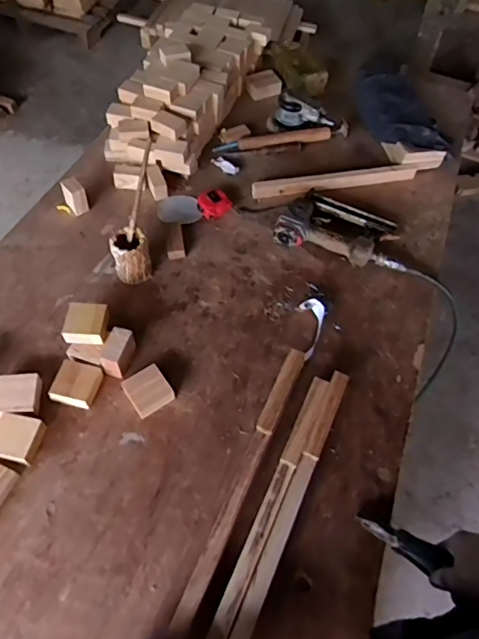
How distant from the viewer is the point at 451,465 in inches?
56.06

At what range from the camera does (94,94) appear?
2.177m

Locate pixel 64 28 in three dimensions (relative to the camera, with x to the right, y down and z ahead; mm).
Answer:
(-857, -1429, 2301)

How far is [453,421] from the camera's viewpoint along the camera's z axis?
148.8 cm

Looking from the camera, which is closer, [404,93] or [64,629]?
[64,629]

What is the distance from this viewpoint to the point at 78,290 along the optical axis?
34.28 inches

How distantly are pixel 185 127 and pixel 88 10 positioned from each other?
5.947 feet

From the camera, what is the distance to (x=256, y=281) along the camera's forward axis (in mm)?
913

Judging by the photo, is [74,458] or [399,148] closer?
[74,458]

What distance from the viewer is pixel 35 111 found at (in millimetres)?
2143

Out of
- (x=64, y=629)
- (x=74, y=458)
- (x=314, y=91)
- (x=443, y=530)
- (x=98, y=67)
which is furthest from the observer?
(x=98, y=67)

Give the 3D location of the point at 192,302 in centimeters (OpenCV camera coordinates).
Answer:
(-8.6, -3.3, 88.3)

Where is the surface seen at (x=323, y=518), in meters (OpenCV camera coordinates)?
(0.120, 0.283, 0.691)

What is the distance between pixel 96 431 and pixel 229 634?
1.088ft

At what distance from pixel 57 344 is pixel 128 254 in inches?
7.63

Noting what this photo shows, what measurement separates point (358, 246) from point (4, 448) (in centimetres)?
68.1

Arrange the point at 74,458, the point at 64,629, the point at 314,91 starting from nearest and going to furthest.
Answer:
the point at 64,629 → the point at 74,458 → the point at 314,91

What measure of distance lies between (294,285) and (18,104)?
1870 millimetres

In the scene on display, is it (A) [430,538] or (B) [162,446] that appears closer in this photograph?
(B) [162,446]

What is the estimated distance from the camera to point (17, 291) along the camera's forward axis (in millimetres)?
867

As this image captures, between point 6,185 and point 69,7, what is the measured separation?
3.361 ft

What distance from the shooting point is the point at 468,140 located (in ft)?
5.595

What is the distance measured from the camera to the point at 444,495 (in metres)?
1.378
